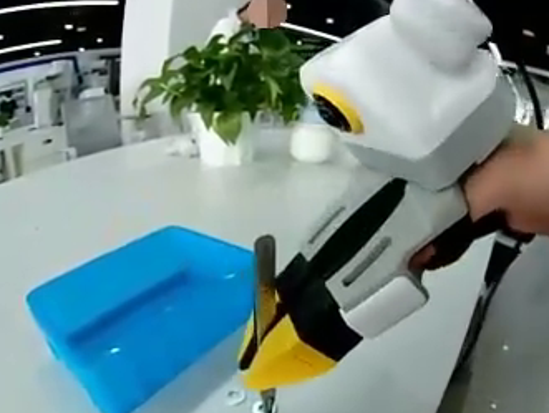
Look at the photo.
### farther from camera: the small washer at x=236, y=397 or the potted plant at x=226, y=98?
The potted plant.

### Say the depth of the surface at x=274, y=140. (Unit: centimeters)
117.6 centimeters.

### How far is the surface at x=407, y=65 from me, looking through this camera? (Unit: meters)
0.113 meters.

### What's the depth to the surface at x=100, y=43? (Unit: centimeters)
433.0 centimeters.

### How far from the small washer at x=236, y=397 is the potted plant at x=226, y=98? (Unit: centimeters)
61.5 centimeters.

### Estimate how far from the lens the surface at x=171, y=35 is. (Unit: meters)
2.606 meters.

